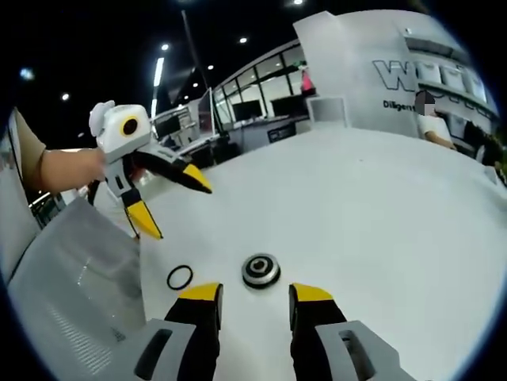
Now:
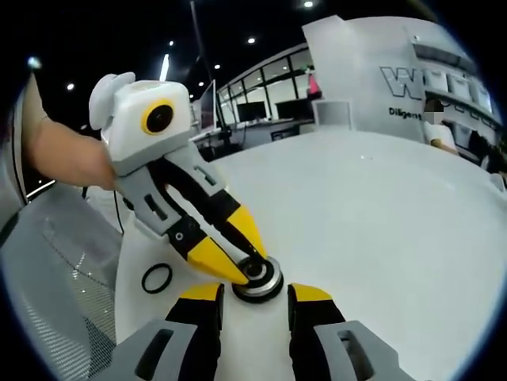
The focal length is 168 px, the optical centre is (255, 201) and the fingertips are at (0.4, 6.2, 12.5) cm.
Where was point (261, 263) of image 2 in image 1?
[262, 259]
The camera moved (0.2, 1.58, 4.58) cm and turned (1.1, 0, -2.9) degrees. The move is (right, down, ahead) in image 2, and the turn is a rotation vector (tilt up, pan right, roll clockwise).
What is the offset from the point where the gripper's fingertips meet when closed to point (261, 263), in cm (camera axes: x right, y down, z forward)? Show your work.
Match in image 1: (262, 259)
Lens distortion: small
Without the rotation = (262, 259) rotated by (-1.1, 0, 2.9) degrees = (259, 263)
Disparity in x = 259 − 261 = -2 px, too small to triangulate
Estimated depth ≈ 13.3 cm
Right of the camera ≈ 0.5 cm
Down from the camera ≈ 5.1 cm
From the fingertips = (right, down, depth) − fingertips = (0.5, 5.1, 13.3) − (0.4, 6.2, 12.5) = (0.1, -1.1, 0.8) cm
Between the fingers? maybe
